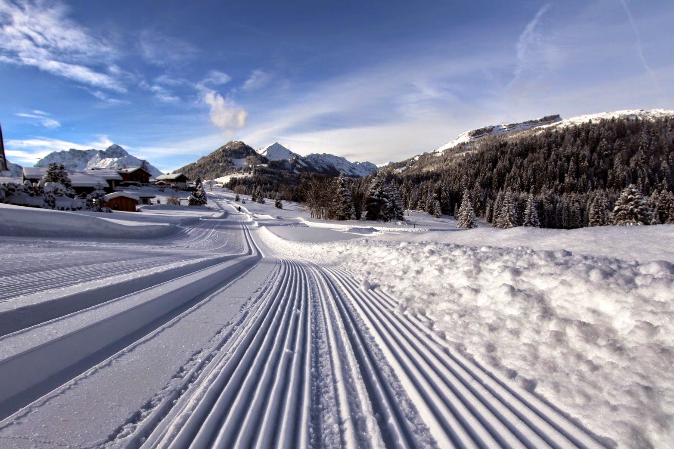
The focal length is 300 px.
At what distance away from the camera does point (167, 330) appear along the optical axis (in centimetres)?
421

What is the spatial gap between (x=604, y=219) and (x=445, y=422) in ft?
280

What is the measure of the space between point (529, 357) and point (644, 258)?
9.97 ft

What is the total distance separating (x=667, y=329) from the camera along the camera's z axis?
275cm

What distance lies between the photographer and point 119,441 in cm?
212

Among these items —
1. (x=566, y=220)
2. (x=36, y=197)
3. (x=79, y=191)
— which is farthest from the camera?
(x=566, y=220)

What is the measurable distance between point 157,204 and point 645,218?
224 ft

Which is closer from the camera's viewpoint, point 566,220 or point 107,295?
point 107,295

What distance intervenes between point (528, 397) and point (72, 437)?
3.80 meters

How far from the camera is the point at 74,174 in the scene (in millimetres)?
58420

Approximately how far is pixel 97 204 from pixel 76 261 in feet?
90.2

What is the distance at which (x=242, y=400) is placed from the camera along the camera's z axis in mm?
2691

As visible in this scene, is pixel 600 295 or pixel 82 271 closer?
pixel 600 295

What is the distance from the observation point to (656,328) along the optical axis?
2.81 metres

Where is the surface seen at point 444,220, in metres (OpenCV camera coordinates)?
(25.84, -0.66, 73.11)

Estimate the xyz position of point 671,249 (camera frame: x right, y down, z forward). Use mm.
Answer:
(5341, 409, 4814)

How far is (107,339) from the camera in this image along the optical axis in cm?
379

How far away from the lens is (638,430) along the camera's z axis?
7.30 ft

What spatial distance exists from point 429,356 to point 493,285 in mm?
1876

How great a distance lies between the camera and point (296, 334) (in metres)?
4.39

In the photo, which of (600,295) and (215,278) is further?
(215,278)

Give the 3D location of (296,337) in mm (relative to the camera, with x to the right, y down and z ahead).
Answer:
(-572, 1618, 4275)

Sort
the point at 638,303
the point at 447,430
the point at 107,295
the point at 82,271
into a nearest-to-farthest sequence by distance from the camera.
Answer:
the point at 447,430 → the point at 638,303 → the point at 107,295 → the point at 82,271
